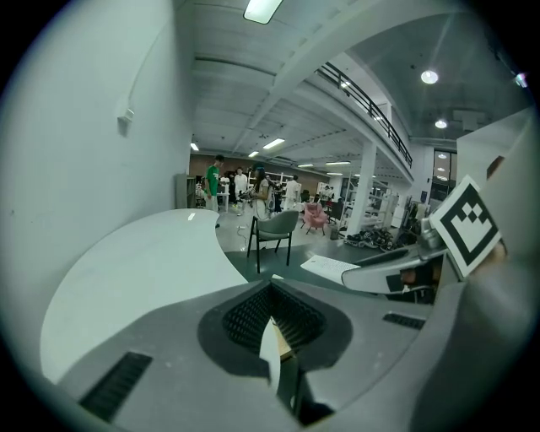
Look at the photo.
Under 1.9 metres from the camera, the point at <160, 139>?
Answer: yes
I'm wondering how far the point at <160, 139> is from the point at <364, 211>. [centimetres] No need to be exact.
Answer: ~393 centimetres
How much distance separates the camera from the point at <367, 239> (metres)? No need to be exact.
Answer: ~2.44 metres
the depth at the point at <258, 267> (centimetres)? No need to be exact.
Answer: ~143 centimetres
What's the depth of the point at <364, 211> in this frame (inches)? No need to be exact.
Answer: ~109 inches
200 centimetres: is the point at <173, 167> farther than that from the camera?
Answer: no
